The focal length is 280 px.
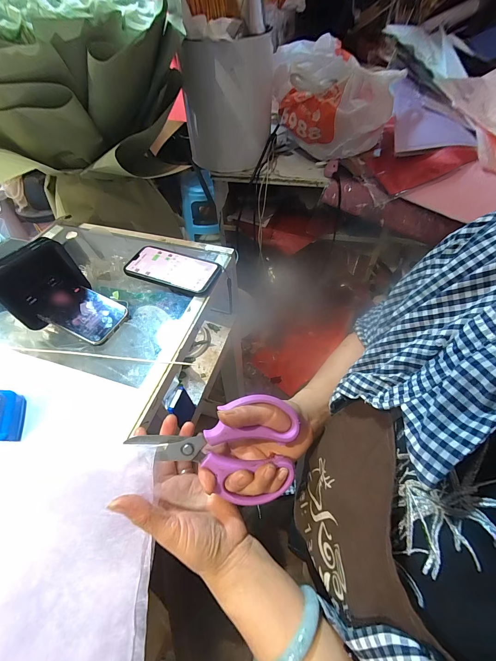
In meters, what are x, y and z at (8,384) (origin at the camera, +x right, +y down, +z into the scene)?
(-0.321, 0.072, 0.379)

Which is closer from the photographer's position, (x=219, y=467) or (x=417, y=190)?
(x=219, y=467)

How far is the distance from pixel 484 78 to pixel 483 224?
3.364ft

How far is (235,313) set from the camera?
634 millimetres

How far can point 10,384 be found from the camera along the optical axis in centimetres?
38.0

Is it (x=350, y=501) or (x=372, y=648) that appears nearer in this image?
(x=372, y=648)

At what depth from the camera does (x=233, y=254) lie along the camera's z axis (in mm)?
518

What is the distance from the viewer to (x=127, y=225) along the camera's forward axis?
2.340 feet

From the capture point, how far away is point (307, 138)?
2.359ft

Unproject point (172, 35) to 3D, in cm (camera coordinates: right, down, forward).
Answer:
(-13.9, -54.2, 51.9)

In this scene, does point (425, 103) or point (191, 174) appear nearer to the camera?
point (425, 103)

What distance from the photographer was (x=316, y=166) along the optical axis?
777 mm

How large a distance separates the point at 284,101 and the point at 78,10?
448mm

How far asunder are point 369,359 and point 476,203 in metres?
0.680

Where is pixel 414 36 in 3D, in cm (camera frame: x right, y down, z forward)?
(49.6, -88.0, 84.6)

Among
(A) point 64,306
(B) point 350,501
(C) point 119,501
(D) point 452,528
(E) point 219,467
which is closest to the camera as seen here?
(D) point 452,528

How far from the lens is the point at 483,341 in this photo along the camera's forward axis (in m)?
0.187

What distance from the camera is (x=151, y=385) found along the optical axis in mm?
365

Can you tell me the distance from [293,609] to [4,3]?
2.611 feet

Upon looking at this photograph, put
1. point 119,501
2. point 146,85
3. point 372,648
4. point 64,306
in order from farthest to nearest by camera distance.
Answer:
point 146,85 > point 64,306 > point 119,501 > point 372,648

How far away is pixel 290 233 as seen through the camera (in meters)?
0.871

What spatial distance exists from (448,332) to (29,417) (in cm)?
45.6

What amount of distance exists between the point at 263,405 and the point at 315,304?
0.866 m
